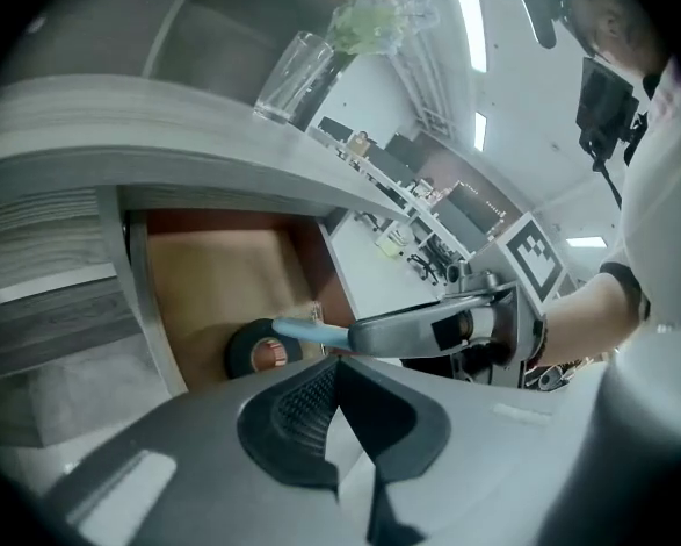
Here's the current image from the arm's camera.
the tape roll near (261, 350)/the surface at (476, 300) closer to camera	the surface at (476, 300)
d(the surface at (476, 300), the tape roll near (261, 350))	18.0cm
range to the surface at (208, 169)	3.9cm
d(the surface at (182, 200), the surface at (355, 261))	163.1cm
